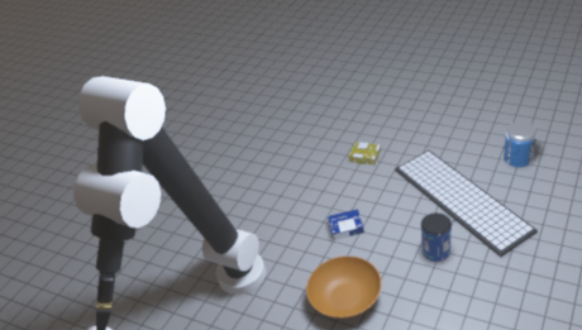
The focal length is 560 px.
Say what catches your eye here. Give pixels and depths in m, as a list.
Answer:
- bowl (344, 286): 1.362 m
- box (365, 153): 1.693 m
- jar (520, 144): 1.502 m

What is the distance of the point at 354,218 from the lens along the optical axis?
149.9 centimetres

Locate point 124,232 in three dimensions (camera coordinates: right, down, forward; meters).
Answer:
(-0.278, 0.115, 0.988)

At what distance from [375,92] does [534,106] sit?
0.54 metres

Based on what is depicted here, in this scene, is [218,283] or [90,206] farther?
[218,283]

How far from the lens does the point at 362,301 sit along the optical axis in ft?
4.32

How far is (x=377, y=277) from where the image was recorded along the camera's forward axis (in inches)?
51.86

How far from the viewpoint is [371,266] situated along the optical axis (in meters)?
1.34

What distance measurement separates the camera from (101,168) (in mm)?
976

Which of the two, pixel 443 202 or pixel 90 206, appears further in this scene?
pixel 443 202

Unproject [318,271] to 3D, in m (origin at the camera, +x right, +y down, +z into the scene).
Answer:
(0.068, 0.261, 1.366)

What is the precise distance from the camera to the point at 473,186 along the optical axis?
151.6 cm

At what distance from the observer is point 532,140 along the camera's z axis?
1.50m

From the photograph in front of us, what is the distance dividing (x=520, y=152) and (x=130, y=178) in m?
1.06

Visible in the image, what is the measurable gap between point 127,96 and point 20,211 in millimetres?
1067

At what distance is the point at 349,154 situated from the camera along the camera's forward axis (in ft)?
5.58

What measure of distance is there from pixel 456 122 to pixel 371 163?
33.0cm
